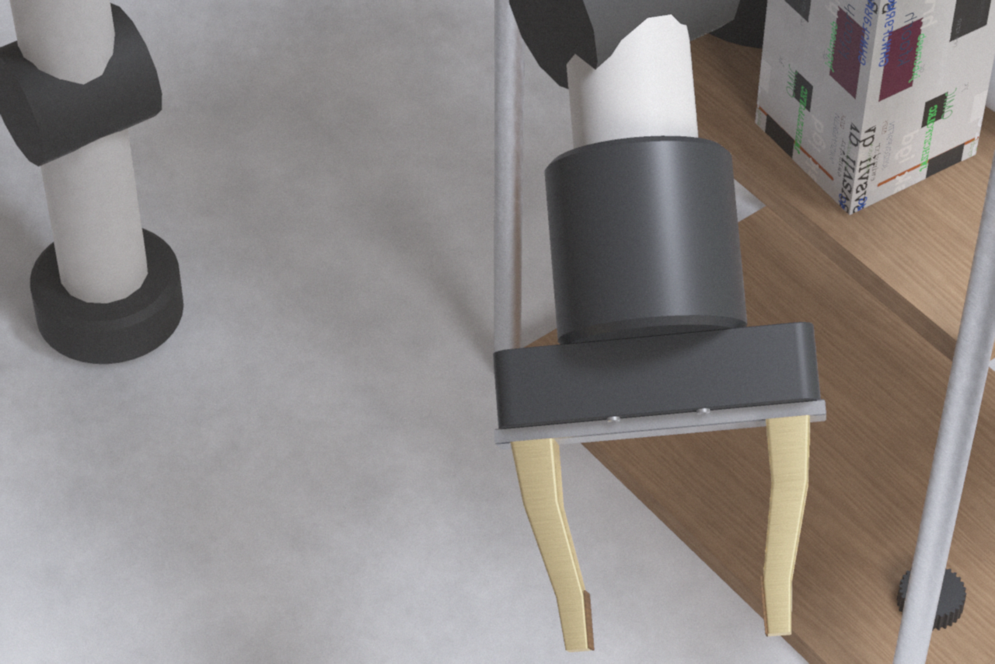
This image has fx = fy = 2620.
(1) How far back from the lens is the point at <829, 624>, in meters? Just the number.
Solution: 1.323
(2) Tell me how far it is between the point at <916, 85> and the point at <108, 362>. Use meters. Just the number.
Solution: 0.543
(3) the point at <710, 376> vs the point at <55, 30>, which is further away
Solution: point at <55, 30>
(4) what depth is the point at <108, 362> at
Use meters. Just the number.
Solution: 1.450
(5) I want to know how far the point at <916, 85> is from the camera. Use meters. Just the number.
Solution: 1.091
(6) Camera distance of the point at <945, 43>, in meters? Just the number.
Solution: 1.083
